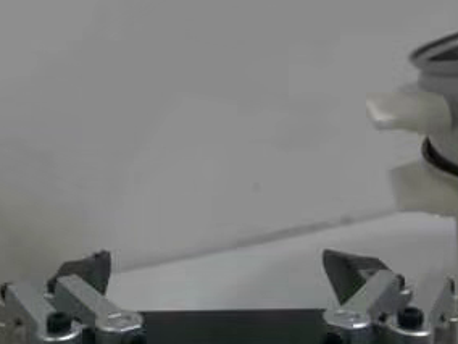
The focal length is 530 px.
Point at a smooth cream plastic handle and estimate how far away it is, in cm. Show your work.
Pixel: (408, 109)
Edges: (366, 109), (449, 109)
Apparent span = 449 - 366 = 83 px
Actual span ~ 5.2 cm
Distance = focal length * actual span / apparent span = 530 * 5.2 / 83 = 33.2 cm
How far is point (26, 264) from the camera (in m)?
0.761
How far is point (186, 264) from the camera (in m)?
0.689
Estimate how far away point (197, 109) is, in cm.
68.7
